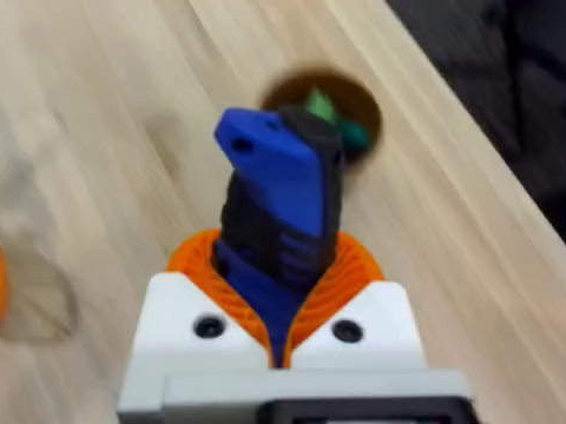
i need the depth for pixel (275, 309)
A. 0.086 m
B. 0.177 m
B
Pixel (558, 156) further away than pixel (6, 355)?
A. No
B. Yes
B
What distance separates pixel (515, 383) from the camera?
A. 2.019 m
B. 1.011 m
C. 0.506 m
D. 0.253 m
C
